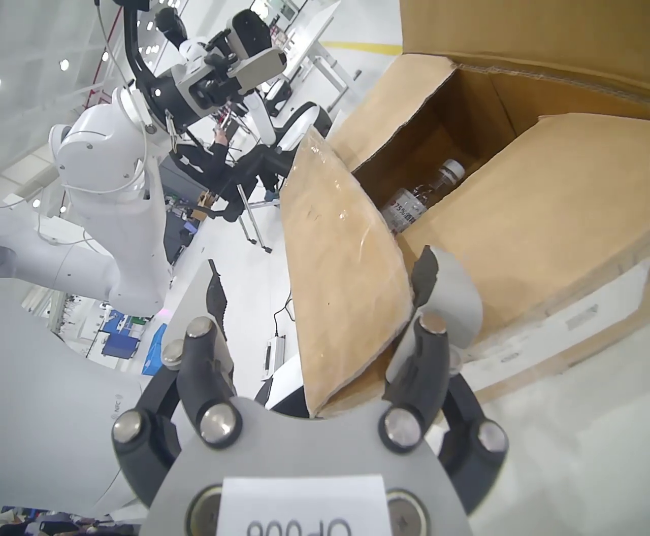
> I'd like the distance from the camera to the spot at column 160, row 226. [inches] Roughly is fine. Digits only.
15
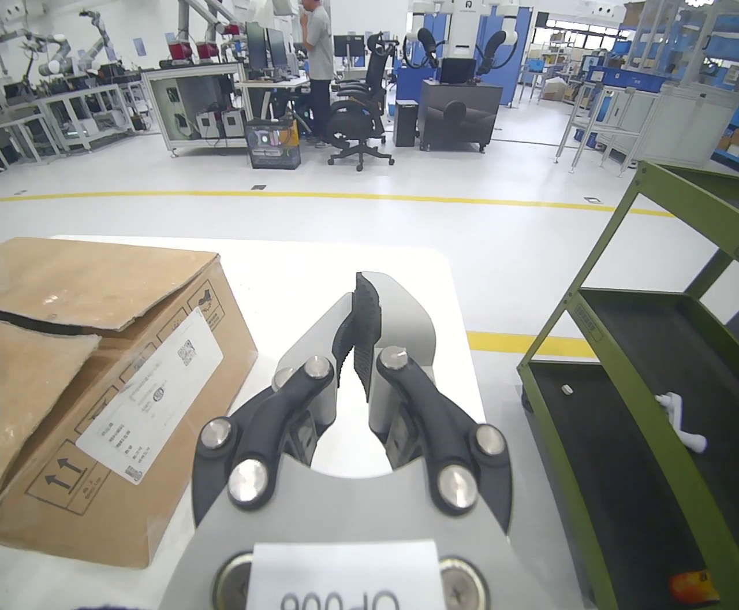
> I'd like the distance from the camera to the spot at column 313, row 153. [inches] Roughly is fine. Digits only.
123
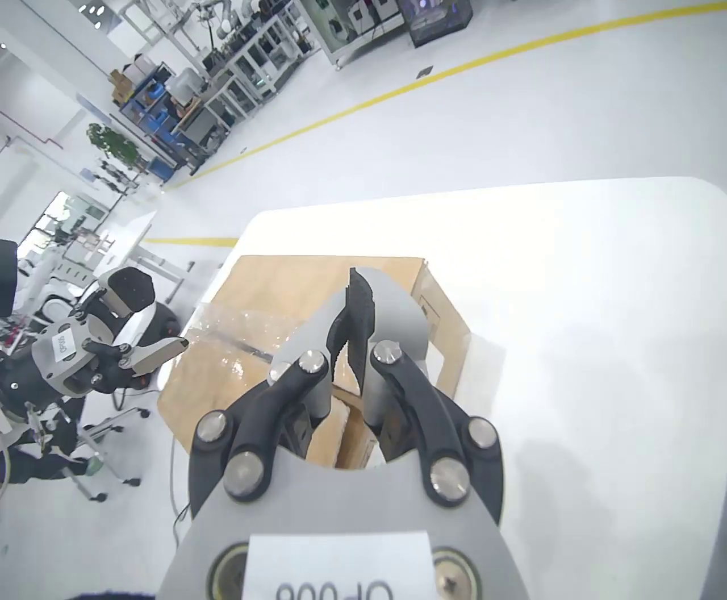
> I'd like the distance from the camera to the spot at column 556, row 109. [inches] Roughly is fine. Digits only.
46
